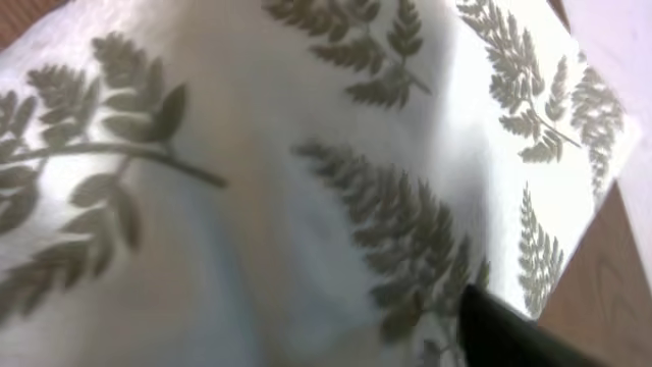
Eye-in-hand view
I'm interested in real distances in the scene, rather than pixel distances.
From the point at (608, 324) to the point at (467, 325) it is 627 millimeters.
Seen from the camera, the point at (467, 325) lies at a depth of 80 millimeters.
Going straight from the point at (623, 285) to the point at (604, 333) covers 86 millimeters.
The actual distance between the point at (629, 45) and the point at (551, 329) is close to 374 millimeters.
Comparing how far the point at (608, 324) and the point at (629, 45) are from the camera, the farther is the point at (608, 324).
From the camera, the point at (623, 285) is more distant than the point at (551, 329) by 87 millimeters.
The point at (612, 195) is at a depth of 498 millimeters.
